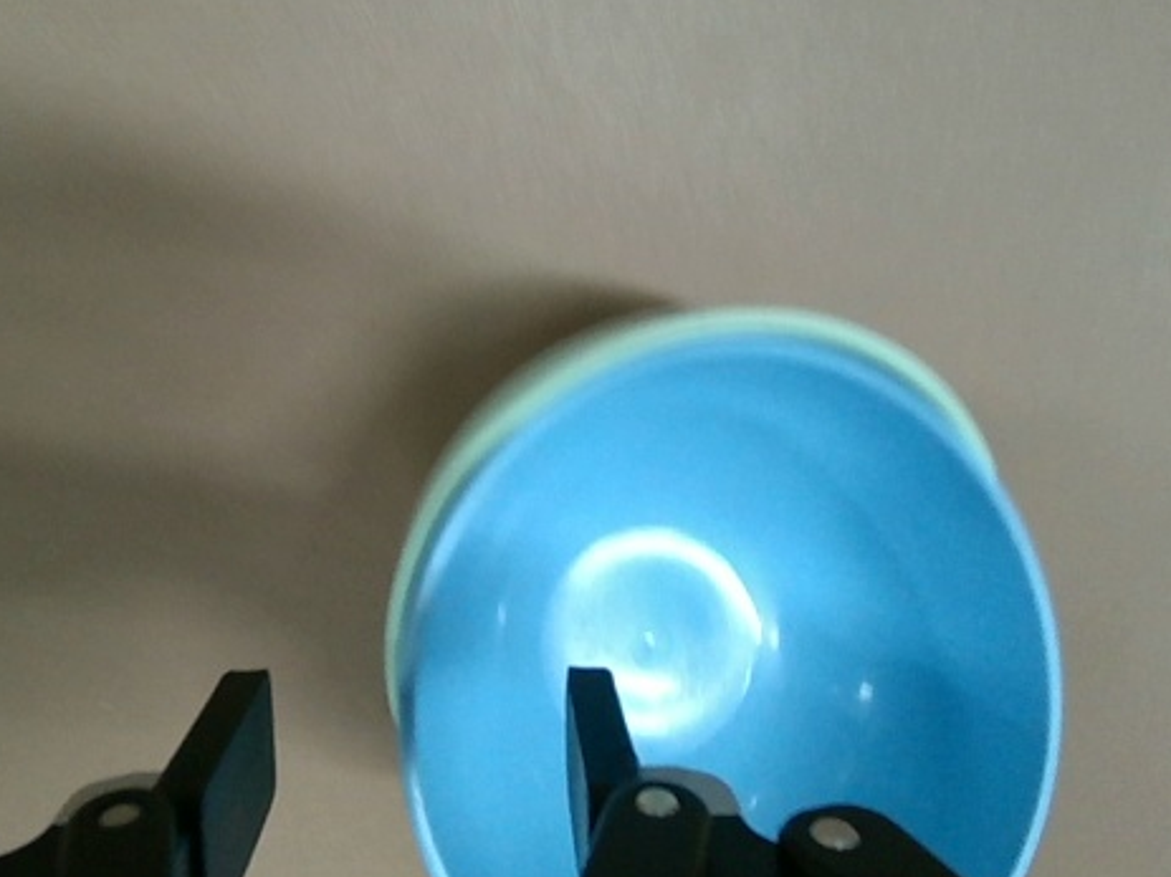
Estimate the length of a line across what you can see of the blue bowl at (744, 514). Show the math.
Physical size ≈ 12.7 cm
Opposite edges: (387, 646), (1047, 595)
Size in the image = sqrt((1047 - 387)^2 + (646 - 595)^2) = 662 px
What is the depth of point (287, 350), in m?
0.222
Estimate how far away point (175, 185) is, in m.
0.208
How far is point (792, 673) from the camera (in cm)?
22.9
